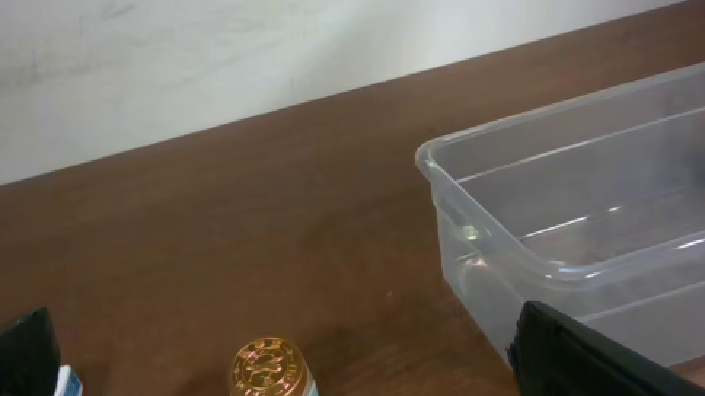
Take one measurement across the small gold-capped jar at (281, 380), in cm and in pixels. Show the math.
True size ≈ 4.1 cm
Opposite edges: (229, 380), (313, 380)
Size in pixels = 313 - 229 = 84 px
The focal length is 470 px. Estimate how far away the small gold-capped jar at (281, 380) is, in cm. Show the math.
Distance = focal length × true size / size in pixels = 470 × 4.1 / 84 = 22.9 cm
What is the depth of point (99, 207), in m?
0.50
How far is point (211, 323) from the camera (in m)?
0.33
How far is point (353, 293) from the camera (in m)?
0.33
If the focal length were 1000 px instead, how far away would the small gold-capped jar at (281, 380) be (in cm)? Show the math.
Distance = focal length × true size / size in pixels = 1000 × 4.1 / 84 = 48.8 cm
